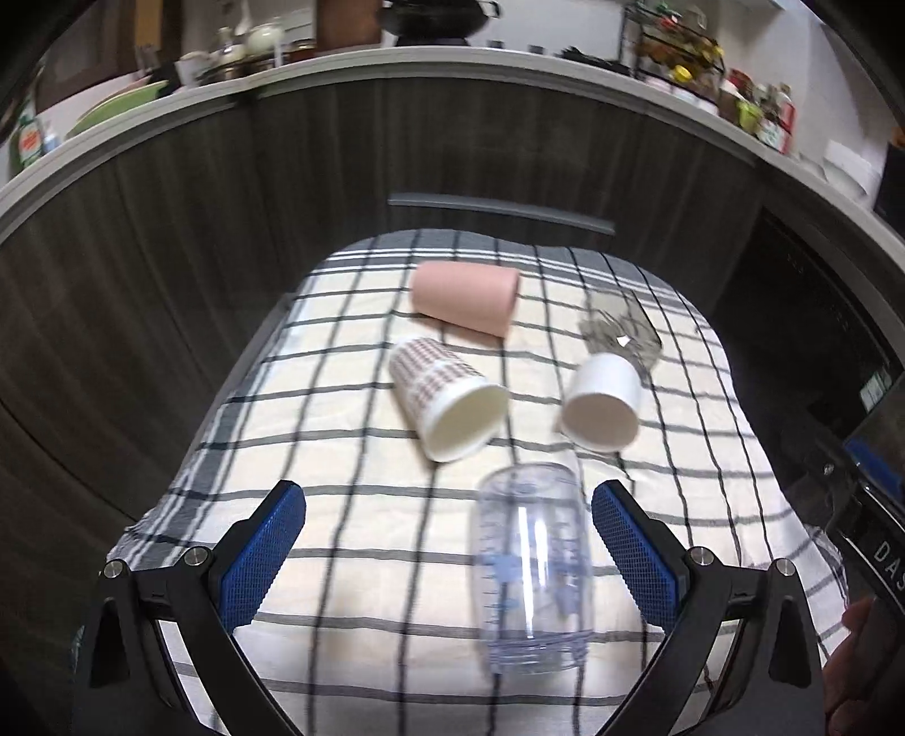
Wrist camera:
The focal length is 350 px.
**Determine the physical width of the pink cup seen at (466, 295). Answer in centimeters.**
In reality, the pink cup seen at (466, 295) is 6.5 cm wide.

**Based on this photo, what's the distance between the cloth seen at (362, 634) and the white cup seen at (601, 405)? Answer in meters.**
Going straight from the cloth seen at (362, 634) to the white cup seen at (601, 405) covers 0.238 m.

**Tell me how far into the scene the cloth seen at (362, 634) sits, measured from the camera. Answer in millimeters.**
The cloth seen at (362, 634) sits 179 mm from the camera.

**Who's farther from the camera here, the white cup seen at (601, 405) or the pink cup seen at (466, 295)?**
Seen from the camera, of the white cup seen at (601, 405) and the pink cup seen at (466, 295) the further one is the pink cup.

